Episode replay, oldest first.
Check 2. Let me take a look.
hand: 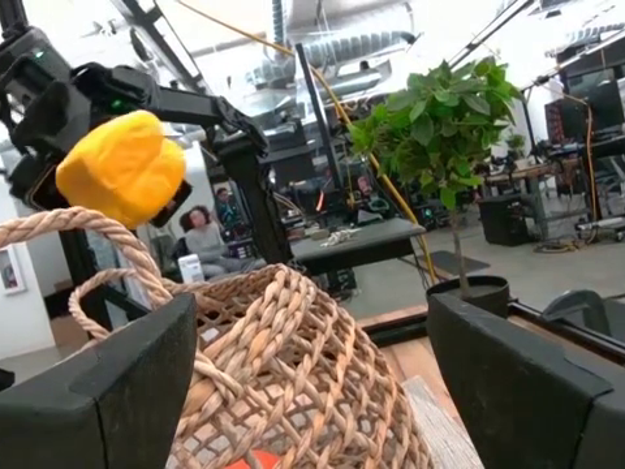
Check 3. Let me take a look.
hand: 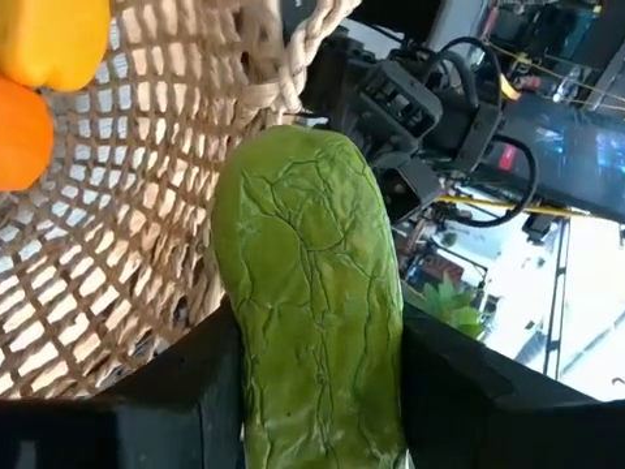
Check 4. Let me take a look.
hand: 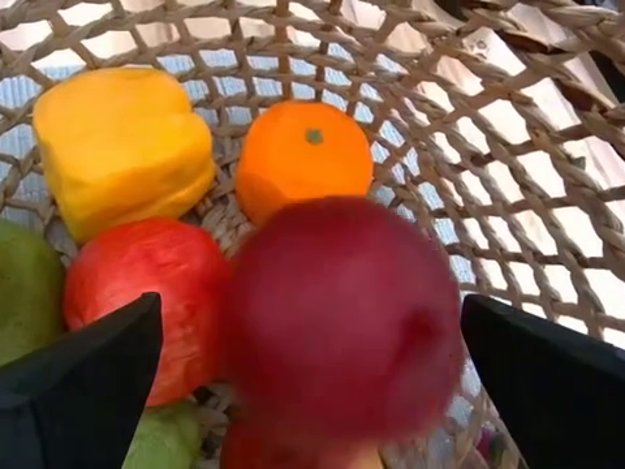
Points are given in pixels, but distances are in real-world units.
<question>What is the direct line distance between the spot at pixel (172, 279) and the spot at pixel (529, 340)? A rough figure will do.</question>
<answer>0.1 meters</answer>
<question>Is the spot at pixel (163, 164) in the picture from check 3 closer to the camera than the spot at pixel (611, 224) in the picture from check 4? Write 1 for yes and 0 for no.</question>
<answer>0</answer>
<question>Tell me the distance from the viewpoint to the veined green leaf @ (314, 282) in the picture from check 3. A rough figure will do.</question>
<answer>0.1 meters</answer>
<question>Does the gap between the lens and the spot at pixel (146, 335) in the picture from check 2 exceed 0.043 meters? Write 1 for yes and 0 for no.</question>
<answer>1</answer>
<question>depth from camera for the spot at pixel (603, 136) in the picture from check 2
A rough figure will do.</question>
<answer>4.4 meters</answer>
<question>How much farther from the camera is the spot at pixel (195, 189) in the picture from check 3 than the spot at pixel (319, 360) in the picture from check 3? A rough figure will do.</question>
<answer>0.2 meters</answer>
